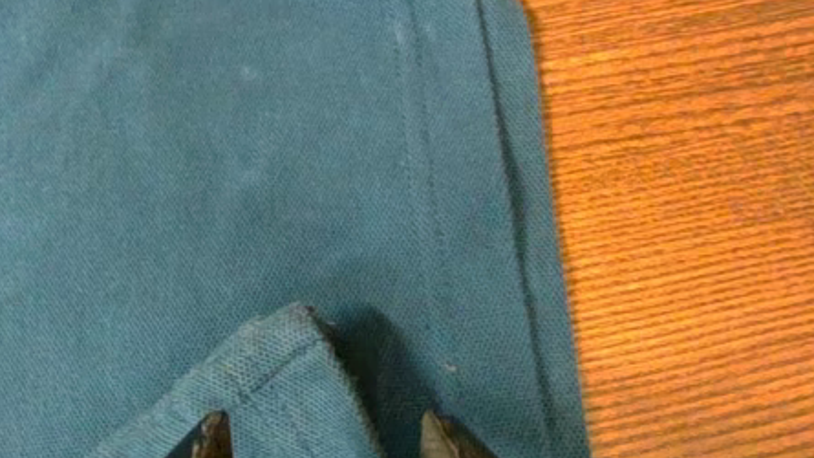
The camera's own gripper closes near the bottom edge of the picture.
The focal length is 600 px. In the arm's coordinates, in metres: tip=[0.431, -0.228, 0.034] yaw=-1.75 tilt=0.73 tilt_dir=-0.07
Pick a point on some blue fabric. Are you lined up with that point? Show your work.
Blue fabric: pixel (150, 121)
Going straight down, the gripper lands at: (354, 433)
Offset right in the image ~ -0.058 m
Offset up in the image ~ 0.081 m
Image right, in the arm's axes = (cos(yaw), sin(yaw)) = (cos(-1.75), sin(-1.75)) = (-0.178, -0.984)
Image up, in the arm's axes = (-sin(yaw), cos(yaw)) = (0.984, -0.178)
Move = offset right * image right + offset up * image up = -0.058 * (-0.178, -0.984) + 0.081 * (0.984, -0.178) = (0.090, 0.043) m
Target = tip + move = (0.431, -0.228) + (0.090, 0.043) = (0.521, -0.185) m
Distance to move = sqrt(0.090**2 + 0.043**2) = 0.100 m
Lined up (within 0.02 m)? 0.100 >= 0.02, so no
